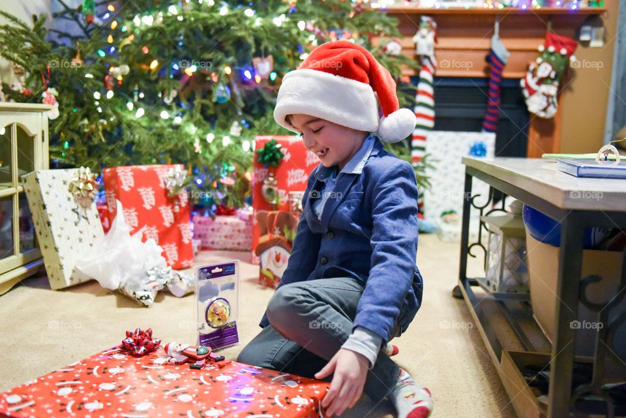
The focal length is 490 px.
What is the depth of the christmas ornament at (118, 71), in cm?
229.7
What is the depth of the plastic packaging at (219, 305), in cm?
131.4
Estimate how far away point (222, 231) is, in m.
2.418
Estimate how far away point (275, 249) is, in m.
1.816
